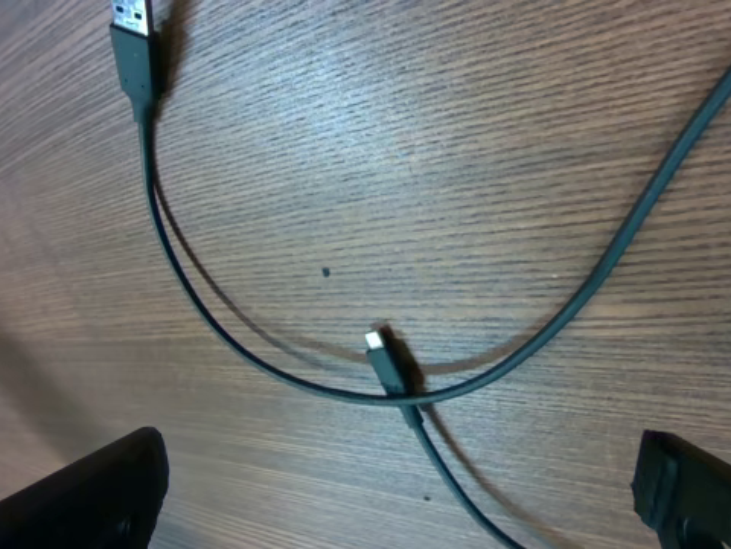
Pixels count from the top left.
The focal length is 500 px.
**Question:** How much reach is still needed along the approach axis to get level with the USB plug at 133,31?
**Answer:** 11.3cm from the fingertips.

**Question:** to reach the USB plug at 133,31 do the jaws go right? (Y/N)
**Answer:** N

